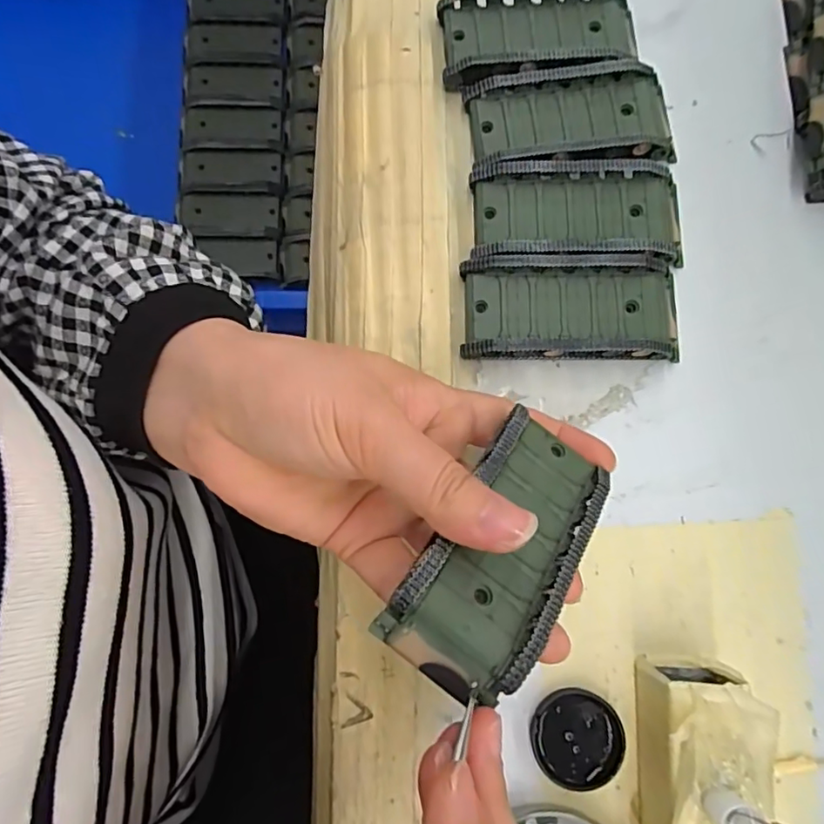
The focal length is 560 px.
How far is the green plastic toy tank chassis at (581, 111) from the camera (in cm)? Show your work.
Edges: (467, 112), (665, 111)
True size ≈ 9.3 cm
Size in the image = √((665 - 467)² + (112 - 111)²) = 198 px
Distance from the camera = focal length · true size / size in the image = 560 · 9.3 / 198 = 26.3 cm
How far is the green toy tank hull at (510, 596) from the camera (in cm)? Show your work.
Edges: (579, 454), (429, 679)
True size ≈ 8.8 cm
Size in the image = √((579 - 429)² + (679 - 454)²) = 270 px
Distance from the camera = focal length · true size / size in the image = 560 · 8.8 / 270 = 18.3 cm
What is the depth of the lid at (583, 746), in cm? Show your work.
Edges: (576, 687), (576, 791)
True size ≈ 4.1 cm
Size in the image = 791 - 687 = 104 px
Distance from the camera = focal length · true size / size in the image = 560 · 4.1 / 104 = 22.1 cm
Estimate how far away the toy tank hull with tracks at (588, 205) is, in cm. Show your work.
Edges: (473, 205), (677, 214)
True size ≈ 9.3 cm
Size in the image = √((677 - 473)² + (214 - 205)²) = 204 px
Distance from the camera = focal length · true size / size in the image = 560 · 9.3 / 204 = 25.5 cm
